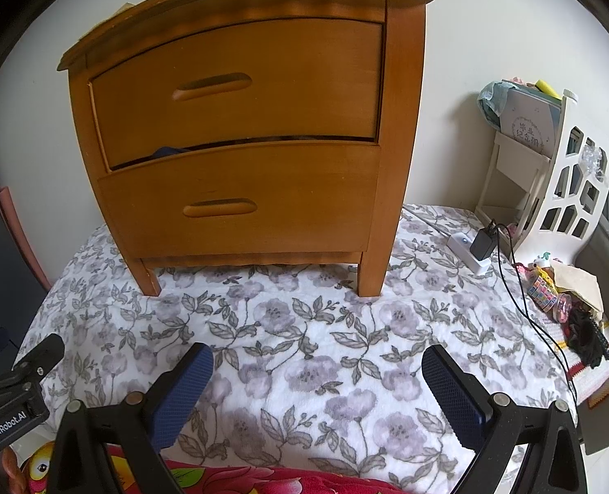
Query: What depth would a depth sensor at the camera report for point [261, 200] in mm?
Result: 298 millimetres
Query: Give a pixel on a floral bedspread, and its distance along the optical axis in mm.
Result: [311, 323], 390 millimetres
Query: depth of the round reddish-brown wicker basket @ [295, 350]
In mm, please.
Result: I'd need a view that shows the round reddish-brown wicker basket, and this one doesn't.
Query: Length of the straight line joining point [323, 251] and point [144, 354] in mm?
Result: 348 millimetres
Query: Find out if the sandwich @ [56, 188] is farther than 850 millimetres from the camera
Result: This image doesn't seem to have a sandwich in it.
